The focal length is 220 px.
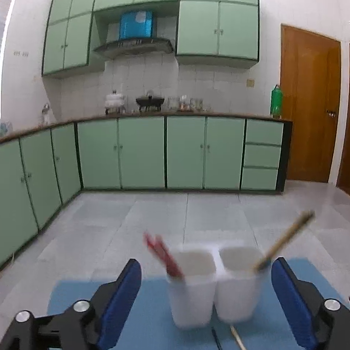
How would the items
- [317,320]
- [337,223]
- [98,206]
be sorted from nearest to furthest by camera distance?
[317,320]
[337,223]
[98,206]

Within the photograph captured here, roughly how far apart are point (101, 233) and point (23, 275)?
0.651m

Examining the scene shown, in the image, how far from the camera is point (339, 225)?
147.1 cm

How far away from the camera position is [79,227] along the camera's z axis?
1.580 meters

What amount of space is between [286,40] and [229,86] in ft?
3.129

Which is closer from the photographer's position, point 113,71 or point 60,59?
point 60,59

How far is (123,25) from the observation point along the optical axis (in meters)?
1.943

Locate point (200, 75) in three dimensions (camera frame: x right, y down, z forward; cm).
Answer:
(25.6, -112.8, 231.3)

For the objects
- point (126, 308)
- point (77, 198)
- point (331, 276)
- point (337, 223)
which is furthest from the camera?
point (77, 198)

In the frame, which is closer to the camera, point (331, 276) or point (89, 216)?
point (331, 276)

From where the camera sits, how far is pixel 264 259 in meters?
0.267

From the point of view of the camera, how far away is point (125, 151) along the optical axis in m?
2.117

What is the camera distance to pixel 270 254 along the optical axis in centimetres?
26.4

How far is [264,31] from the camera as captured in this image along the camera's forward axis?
205.3 cm

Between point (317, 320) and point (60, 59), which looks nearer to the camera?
point (317, 320)

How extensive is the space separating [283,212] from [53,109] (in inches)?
109.95

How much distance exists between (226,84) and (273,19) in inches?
42.40

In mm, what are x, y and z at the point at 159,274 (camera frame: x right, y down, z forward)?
(-94, 529, 1107)

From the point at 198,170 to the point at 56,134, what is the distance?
4.504 ft

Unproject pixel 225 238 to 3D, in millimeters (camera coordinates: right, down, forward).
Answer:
(336, 425, 1419)

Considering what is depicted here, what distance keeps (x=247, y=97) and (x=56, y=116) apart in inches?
90.50

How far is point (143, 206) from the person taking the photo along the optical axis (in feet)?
6.316

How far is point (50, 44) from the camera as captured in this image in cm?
189.9
